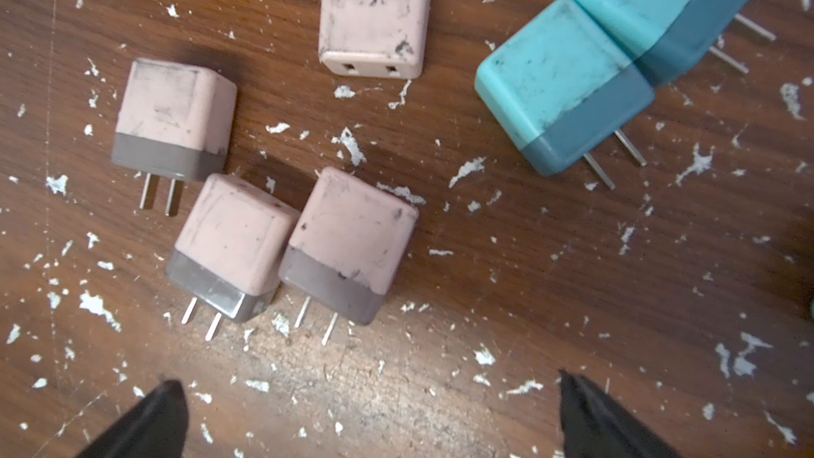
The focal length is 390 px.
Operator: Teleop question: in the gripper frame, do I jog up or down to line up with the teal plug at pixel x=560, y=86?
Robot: Up.
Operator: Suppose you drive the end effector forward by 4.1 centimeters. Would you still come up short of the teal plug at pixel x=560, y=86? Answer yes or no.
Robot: Yes.
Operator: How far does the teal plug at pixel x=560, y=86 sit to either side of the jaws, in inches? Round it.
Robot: Right by 3 inches.
